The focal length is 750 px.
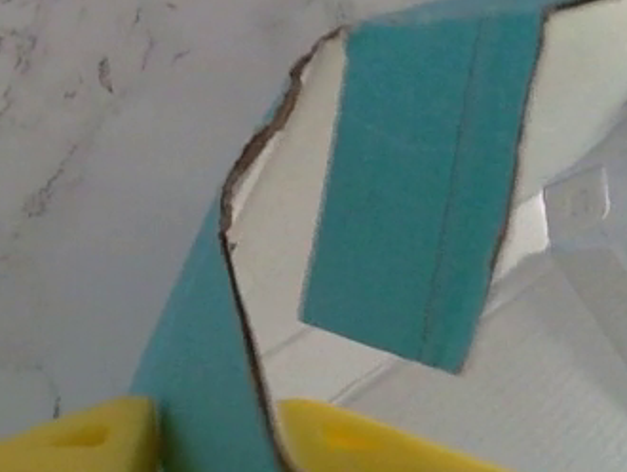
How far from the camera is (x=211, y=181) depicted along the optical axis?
0.819 feet

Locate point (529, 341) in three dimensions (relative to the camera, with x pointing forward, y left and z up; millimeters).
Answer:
(297, -81, -40)

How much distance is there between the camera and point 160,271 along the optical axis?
22.3cm

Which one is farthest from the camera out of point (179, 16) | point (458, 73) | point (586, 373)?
point (586, 373)

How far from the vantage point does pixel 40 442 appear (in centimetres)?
7.6

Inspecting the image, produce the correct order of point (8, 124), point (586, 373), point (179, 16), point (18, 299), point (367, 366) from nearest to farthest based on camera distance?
1. point (18, 299)
2. point (8, 124)
3. point (367, 366)
4. point (179, 16)
5. point (586, 373)

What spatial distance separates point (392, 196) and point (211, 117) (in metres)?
0.188

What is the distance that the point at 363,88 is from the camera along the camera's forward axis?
86 mm

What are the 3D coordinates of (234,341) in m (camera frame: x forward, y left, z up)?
(0.079, 0.009, -0.011)

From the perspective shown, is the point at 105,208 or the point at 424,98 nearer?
the point at 424,98

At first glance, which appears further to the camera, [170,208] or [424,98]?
[170,208]

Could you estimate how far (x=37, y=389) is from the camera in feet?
0.616

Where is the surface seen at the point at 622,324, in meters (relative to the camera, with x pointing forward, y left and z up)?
(0.333, -0.128, -0.037)

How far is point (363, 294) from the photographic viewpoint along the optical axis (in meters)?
0.087

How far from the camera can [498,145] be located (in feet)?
0.245

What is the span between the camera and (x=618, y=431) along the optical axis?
30.1 cm

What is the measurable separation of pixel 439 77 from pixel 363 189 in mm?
15

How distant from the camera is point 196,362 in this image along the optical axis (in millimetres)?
88

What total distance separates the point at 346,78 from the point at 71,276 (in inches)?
5.60

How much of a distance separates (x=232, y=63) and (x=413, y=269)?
21.5 centimetres

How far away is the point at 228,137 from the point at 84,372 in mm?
102
